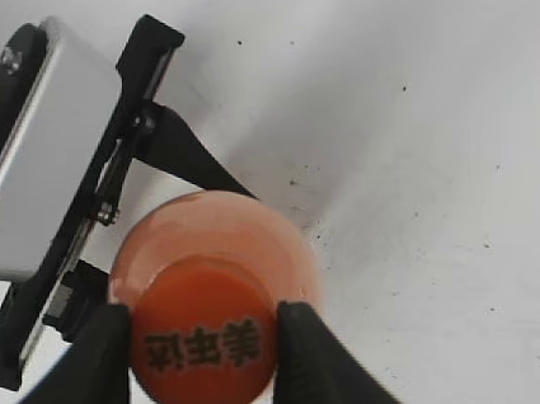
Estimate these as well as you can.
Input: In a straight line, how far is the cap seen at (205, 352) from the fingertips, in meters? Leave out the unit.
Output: 0.005
